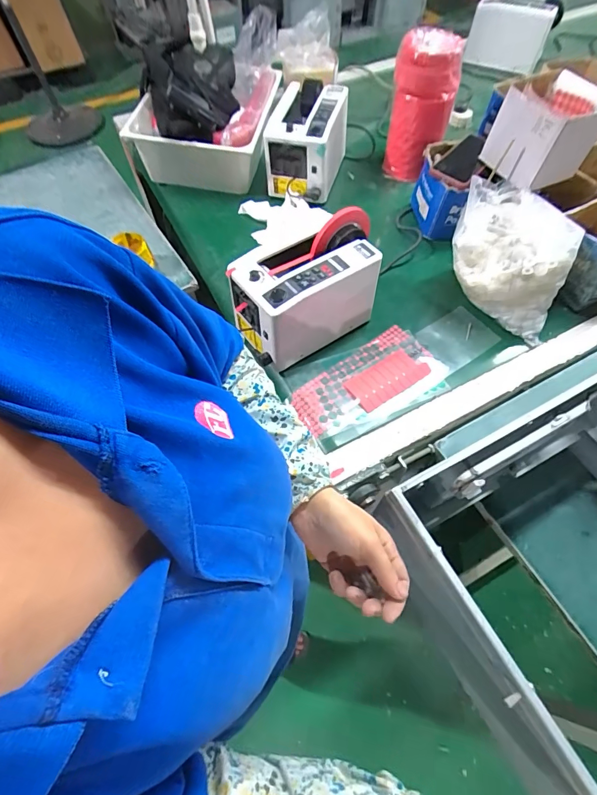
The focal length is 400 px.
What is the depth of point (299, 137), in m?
0.859
